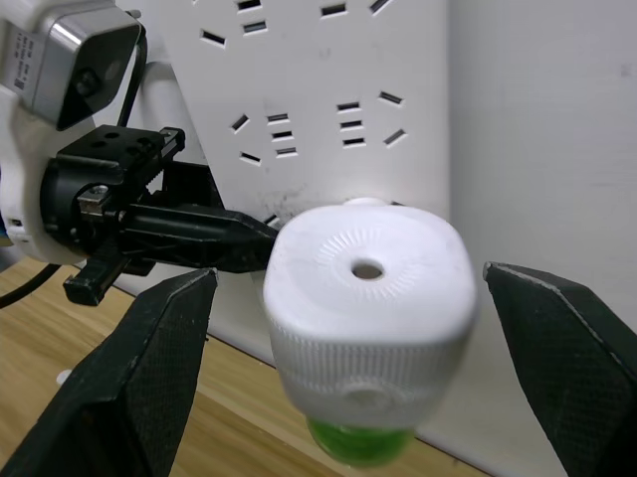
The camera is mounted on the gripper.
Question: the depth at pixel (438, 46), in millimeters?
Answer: 112 mm

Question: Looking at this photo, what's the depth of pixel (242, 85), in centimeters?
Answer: 12 cm

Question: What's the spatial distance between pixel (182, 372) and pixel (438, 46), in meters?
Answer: 0.11 m

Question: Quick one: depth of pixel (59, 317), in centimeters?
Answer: 46 cm

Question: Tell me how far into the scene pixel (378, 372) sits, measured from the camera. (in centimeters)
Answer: 9 cm

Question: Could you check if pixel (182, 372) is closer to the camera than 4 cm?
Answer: no

